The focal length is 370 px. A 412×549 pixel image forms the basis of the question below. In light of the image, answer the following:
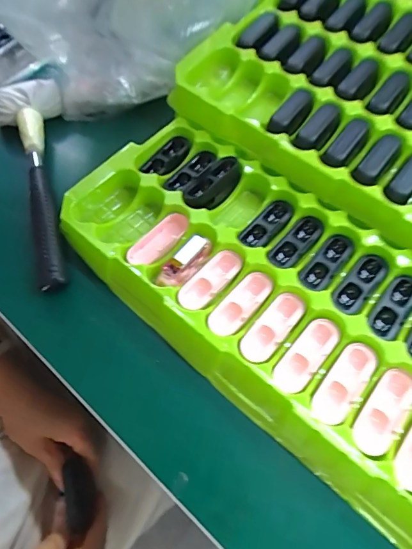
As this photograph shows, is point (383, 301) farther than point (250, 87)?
No

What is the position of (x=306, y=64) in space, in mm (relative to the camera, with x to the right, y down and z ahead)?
(103, -215, 385)

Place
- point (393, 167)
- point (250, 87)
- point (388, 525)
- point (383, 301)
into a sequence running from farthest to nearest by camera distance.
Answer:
point (250, 87), point (393, 167), point (383, 301), point (388, 525)

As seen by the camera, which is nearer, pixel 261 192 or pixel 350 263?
pixel 350 263

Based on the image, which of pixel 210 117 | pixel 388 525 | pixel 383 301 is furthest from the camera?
pixel 210 117

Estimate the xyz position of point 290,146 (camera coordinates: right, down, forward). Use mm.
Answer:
(73, -111, 326)

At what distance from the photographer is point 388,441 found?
24.3 centimetres

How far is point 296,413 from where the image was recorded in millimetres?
246

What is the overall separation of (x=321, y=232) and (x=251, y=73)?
19.0 centimetres

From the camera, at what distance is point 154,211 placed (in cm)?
35.8

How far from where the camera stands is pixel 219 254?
31.9 centimetres

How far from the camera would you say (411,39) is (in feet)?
1.270

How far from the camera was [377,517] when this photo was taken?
23.6 centimetres

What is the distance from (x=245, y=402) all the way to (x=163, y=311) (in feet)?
0.300

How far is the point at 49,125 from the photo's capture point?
407mm

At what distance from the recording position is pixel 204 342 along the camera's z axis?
27.2 centimetres

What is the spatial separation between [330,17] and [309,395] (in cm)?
38.1

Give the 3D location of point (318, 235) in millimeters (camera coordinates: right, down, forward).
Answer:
(99, -34, 329)

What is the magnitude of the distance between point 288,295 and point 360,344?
0.063m

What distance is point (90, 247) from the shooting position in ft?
1.024

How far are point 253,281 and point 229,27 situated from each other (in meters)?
0.273

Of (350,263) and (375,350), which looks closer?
(375,350)

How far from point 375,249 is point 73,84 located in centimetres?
34.6
